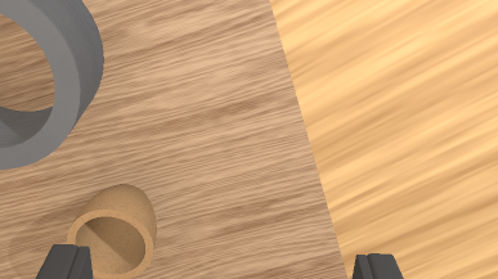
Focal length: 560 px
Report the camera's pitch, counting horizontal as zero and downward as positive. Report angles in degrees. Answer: 63
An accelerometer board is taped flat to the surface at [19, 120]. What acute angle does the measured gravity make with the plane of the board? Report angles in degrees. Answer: 0
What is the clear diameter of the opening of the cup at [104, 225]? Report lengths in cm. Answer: 4.1
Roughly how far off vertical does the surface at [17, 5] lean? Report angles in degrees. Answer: 90
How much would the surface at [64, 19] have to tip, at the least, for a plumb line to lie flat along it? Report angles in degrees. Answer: 0
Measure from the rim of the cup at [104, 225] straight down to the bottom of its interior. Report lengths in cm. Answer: 4.0
